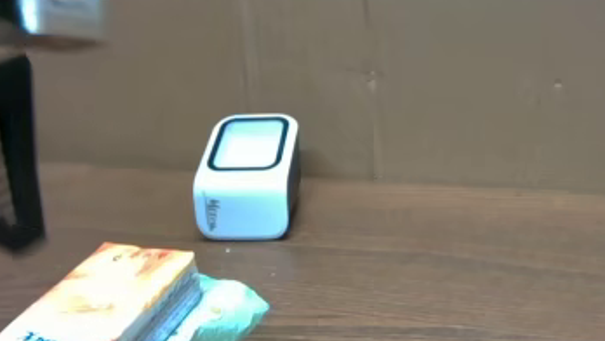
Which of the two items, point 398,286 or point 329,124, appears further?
point 329,124

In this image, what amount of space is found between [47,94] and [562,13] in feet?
2.099

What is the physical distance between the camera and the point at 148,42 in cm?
69.9

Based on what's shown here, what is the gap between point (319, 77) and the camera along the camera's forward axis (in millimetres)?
634

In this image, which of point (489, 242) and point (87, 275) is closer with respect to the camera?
point (87, 275)

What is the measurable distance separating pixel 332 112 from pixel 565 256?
299 mm

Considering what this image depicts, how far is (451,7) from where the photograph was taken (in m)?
0.555

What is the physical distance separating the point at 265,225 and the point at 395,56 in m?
0.225

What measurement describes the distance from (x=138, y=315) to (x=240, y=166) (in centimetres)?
32.6

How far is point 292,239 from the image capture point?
0.542 m

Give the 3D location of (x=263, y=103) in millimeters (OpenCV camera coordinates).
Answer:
(-43, -77, 672)

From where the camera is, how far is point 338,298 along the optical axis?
44.0cm

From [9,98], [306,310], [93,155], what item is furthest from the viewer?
[93,155]

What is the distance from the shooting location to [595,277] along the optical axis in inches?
16.87

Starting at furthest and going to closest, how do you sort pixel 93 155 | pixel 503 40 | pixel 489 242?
pixel 93 155, pixel 503 40, pixel 489 242

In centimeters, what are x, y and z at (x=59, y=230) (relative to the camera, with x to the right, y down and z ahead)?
(-24.7, 6.3, 61.0)

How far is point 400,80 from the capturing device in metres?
0.601

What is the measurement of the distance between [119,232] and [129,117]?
8.23 inches

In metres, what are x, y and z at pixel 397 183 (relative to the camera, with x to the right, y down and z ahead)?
(0.110, 0.015, 0.640)

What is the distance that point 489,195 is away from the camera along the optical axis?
58.7 centimetres

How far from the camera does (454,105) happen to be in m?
0.589

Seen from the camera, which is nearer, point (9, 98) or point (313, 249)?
point (9, 98)

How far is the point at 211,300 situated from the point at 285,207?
26.6 cm
